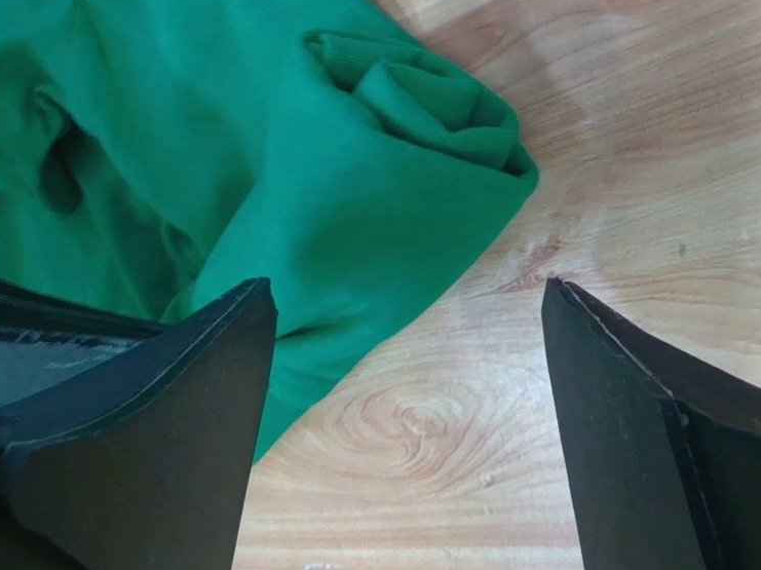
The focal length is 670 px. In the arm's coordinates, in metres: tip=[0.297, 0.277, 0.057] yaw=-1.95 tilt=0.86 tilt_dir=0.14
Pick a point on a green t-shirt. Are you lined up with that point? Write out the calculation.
Green t-shirt: pixel (183, 127)
Going straight down, the gripper lands at: (463, 274)
Offset right in the image ≈ -0.098 m
Offset up in the image ≈ 0.038 m
Image right, in the arm's axes = (cos(yaw), sin(yaw)) = (cos(-1.95), sin(-1.95)) = (-0.370, -0.929)
Image up, in the arm's axes = (-sin(yaw), cos(yaw)) = (0.929, -0.370)
Move = offset right × image right + offset up × image up = -0.098 × (-0.370, -0.929) + 0.038 × (0.929, -0.370) = (0.072, 0.077) m
Goal = tip + move = (0.297, 0.277) + (0.072, 0.077) = (0.369, 0.354) m
Distance to move = √(0.072² + 0.077²) = 0.105 m
Lined up (within 0.02 m)? 0.105 ≥ 0.02, so no
